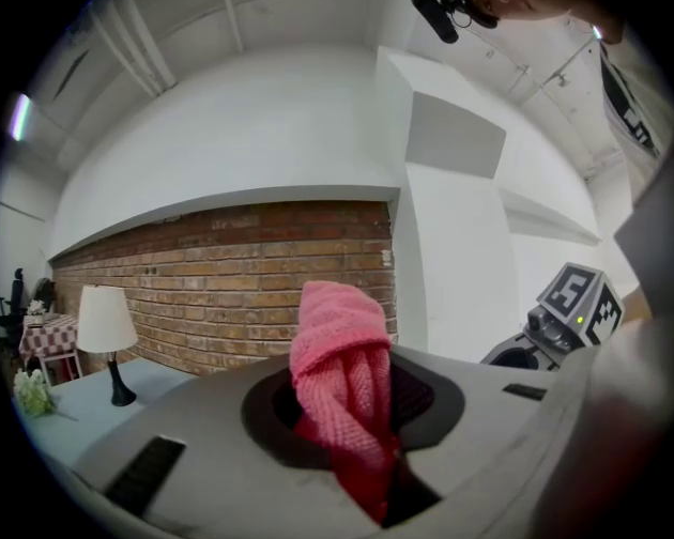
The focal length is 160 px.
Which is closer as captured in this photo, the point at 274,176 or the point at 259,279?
the point at 274,176

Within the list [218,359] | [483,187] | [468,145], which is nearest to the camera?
[468,145]

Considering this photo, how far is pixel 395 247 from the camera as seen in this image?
56.0 centimetres

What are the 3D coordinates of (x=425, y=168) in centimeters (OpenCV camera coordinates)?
(27.1, -31.3, 40.6)

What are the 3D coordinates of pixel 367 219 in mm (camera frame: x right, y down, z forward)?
(115, -188, 583)

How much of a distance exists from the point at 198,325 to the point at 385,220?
2.762 feet

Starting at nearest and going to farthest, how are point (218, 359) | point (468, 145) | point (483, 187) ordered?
point (468, 145) < point (483, 187) < point (218, 359)

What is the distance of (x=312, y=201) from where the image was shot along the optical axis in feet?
1.89

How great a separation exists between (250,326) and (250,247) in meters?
0.29

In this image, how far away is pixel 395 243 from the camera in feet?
1.83

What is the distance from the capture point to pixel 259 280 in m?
0.54

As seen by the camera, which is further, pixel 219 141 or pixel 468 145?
pixel 219 141

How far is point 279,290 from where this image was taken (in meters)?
0.54

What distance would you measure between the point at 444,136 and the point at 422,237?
34.3cm

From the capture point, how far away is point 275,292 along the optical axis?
0.54m

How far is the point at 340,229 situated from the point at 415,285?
320 mm

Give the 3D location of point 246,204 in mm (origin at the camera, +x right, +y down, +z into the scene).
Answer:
(-356, -252, 559)

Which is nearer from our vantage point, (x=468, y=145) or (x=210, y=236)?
(x=468, y=145)

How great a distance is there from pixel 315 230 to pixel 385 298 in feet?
1.17

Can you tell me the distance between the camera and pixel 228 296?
1.731 ft

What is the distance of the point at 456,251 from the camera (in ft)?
1.26

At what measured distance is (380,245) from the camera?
577 mm

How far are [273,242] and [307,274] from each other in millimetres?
172
